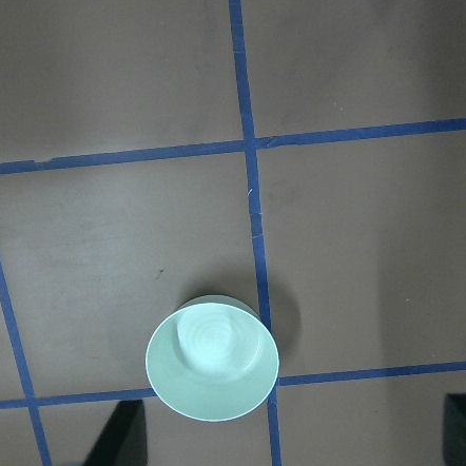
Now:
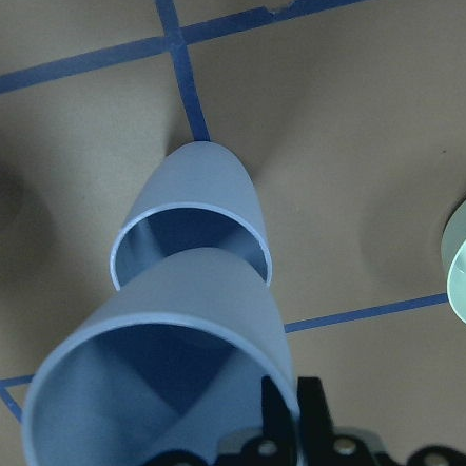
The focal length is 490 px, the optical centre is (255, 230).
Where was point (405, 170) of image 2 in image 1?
[135, 280]
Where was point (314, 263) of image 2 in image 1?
[72, 344]
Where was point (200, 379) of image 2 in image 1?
out of view
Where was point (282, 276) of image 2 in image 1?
[47, 353]
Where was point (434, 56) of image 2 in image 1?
[146, 205]
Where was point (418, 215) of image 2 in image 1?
[148, 316]
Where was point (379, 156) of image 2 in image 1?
[115, 267]
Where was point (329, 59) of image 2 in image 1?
[76, 197]
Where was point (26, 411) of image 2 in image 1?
out of view
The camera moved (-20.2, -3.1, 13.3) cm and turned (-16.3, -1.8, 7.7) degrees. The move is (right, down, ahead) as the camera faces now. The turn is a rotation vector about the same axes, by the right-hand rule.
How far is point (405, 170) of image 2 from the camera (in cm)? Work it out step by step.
In image 1: (135, 280)
Lens distortion: small
Without the rotation = (135, 280) rotated by (16.3, 1.8, -7.7) degrees = (149, 155)
Disparity in x = 149 - 405 = -256 px
Pixels from centre = 149 - 255 = -106 px
Depth = (focal length · move right - pixels from centre · move ahead) / disparity = (490 · (-20.2) - (-106) · 13.3) / (-256) = (-9898 - (-1409.8)) / (-256) = -8488.2 / (-256) = 33.2 cm
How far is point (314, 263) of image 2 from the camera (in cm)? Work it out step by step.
In image 1: (72, 344)
Lens distortion: small
Without the rotation = (72, 344) rotated by (16.3, 1.8, -7.7) degrees = (102, 224)
Disparity in x = 102 - 314 = -212 px
Pixels from centre = 102 - 255 = -153 px
Depth = (focal length · move right - pixels from centre · move ahead) / disparity = (490 · (-20.2) - (-153) · 13.3) / (-212) = (-9898 - (-2034.9)) / (-212) = -7863.1 / (-212) = 37.1 cm
